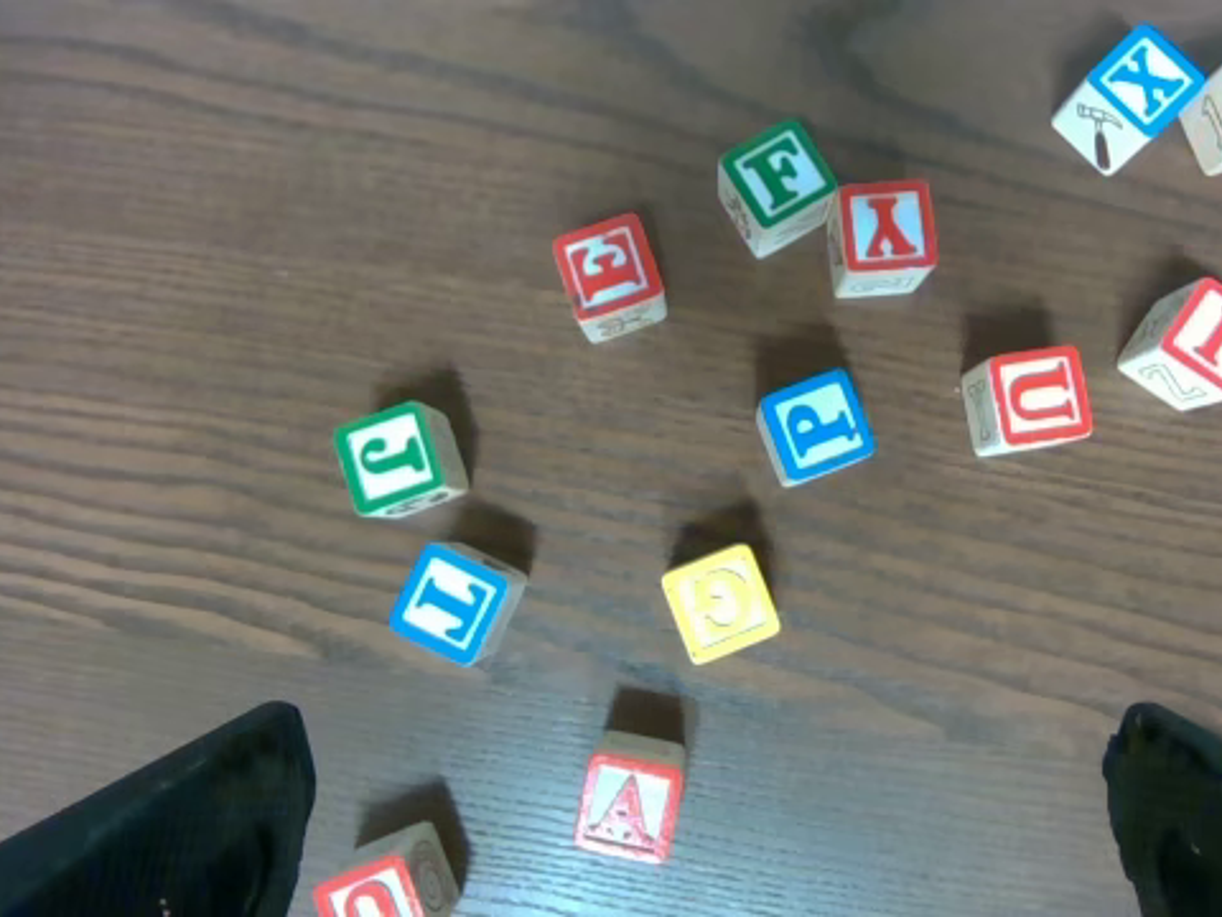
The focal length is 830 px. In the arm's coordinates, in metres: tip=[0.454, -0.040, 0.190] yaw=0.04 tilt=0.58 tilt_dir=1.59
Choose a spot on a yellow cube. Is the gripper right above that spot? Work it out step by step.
Yellow cube: at (714, 587)
Going straight down, the gripper lands at: (689, 630)
Gap right in the image: about 0.008 m
Gap up in the image: about 0.014 m
Image right, in the arm's axes = (cos(yaw), sin(yaw)) = (cos(0.04), sin(0.04)) = (0.999, 0.040)
Image up, in the arm's axes = (-sin(yaw), cos(yaw)) = (-0.040, 0.999)
Move = gap right * image right + gap up * image up = 0.008 * (0.999, 0.040) + 0.014 * (-0.040, 0.999) = (0.007, 0.014) m
Goal = tip + move = (0.454, -0.040) + (0.007, 0.014) = (0.461, -0.026) m
Length of the move = sqrt(0.007^2 + 0.014^2) = 0.016 m
Lined up (within 0.02 m)? 0.016 < 0.02, so yes
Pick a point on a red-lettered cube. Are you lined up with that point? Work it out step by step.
Red-lettered cube: at (602, 253)
Going straight down, the gripper lands at: (689, 630)
Gap right in the image: about -0.030 m
Gap up in the image: about 0.121 m
Image right, in the arm's axes = (cos(yaw), sin(yaw)) = (cos(0.04), sin(0.04)) = (0.999, 0.040)
Image up, in the arm's axes = (-sin(yaw), cos(yaw)) = (-0.040, 0.999)
Move = gap right * image right + gap up * image up = -0.030 * (0.999, 0.040) + 0.121 * (-0.040, 0.999) = (-0.035, 0.120) m
Goal = tip + move = (0.454, -0.040) + (-0.035, 0.120) = (0.419, 0.080) m
Length of the move = sqrt((-0.035)^2 + 0.120^2) = 0.125 m
Lined up (within 0.02 m)? 0.125 >= 0.02, so no
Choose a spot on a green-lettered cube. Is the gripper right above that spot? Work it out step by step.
Green-lettered cube: at (398, 444)
Going straight down, the gripper lands at: (689, 630)
Gap right in the image: about -0.094 m
Gap up in the image: about 0.058 m
Image right, in the arm's axes = (cos(yaw), sin(yaw)) = (cos(0.04), sin(0.04)) = (0.999, 0.040)
Image up, in the arm's axes = (-sin(yaw), cos(yaw)) = (-0.040, 0.999)
Move = gap right * image right + gap up * image up = -0.094 * (0.999, 0.040) + 0.058 * (-0.040, 0.999) = (-0.096, 0.054) m
Goal = tip + move = (0.454, -0.040) + (-0.096, 0.054) = (0.358, 0.014) m
Length of the move = sqrt((-0.096)^2 + 0.054^2) = 0.110 m
Lined up (within 0.02 m)? 0.110 >= 0.02, so no
